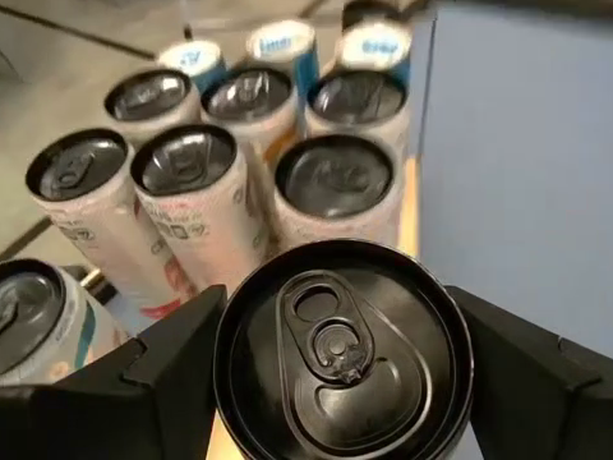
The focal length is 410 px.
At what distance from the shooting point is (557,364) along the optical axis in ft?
0.215

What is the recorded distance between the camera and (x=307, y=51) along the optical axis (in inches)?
12.07

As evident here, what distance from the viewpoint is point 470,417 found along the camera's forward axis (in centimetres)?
8.9

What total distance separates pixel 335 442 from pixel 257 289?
0.039 metres

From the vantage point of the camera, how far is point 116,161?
21.1 cm

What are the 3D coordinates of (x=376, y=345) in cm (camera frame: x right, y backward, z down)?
(1.6, -9.8, 2.7)

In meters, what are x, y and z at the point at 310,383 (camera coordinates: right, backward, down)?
(0.001, -0.093, 0.035)

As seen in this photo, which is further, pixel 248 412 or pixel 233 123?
pixel 233 123

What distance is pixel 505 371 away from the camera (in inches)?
3.03

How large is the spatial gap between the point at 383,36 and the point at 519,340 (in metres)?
0.273

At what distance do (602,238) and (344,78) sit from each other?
32.2 centimetres

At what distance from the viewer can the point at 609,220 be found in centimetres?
40.8

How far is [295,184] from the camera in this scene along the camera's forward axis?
0.187 m

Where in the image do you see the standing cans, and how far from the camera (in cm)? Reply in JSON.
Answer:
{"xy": [192, 180], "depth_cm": 19.5}

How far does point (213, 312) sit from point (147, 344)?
0.020 metres

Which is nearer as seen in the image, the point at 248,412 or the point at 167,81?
the point at 248,412

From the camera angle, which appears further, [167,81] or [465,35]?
[465,35]

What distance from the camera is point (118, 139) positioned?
220 millimetres
